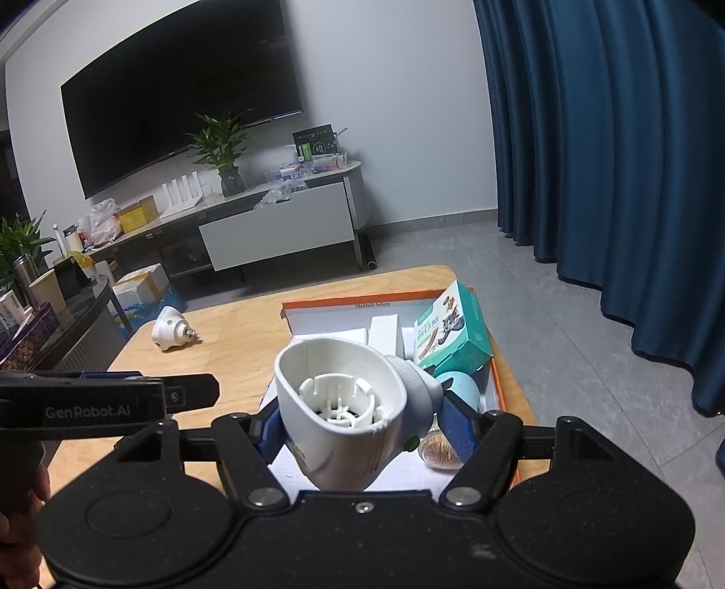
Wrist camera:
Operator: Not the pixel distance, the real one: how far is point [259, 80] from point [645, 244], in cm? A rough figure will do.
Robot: 162 cm
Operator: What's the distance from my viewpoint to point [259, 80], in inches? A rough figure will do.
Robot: 47 in
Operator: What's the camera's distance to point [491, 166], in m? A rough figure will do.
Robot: 1.53 m
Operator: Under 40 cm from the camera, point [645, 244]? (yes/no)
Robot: no
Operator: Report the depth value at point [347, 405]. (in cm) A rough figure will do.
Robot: 11 cm
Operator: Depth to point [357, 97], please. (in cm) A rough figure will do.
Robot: 134 cm
